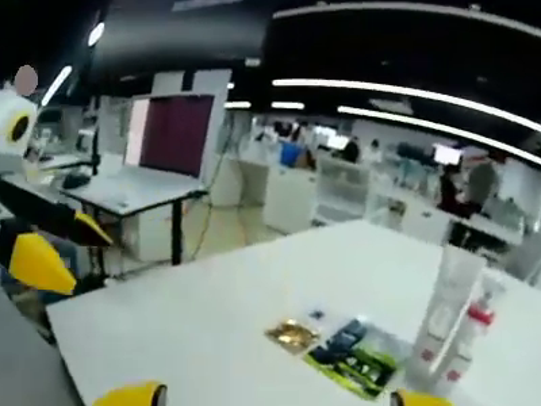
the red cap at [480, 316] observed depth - 0.253 m.
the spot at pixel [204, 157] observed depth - 0.681 m.
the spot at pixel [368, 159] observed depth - 5.284 m.
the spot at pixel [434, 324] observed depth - 0.291 m.
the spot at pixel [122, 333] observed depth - 0.331 m.
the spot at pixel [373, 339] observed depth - 0.385 m.
